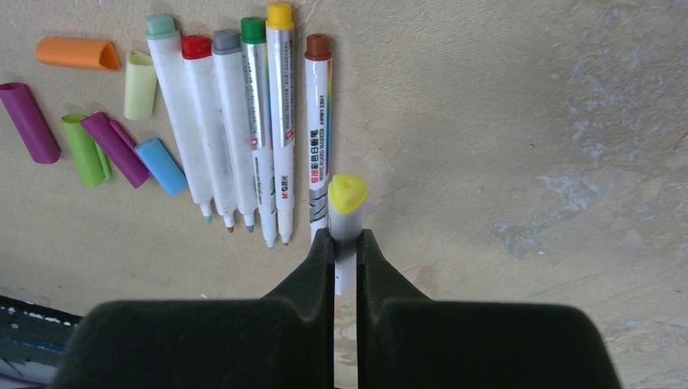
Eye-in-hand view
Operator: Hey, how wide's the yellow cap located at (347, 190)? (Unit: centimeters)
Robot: 1.3 cm
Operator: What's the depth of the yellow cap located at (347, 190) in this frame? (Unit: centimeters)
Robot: 11.8 cm
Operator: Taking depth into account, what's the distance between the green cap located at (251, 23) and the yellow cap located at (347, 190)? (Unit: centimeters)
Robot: 7.4 cm
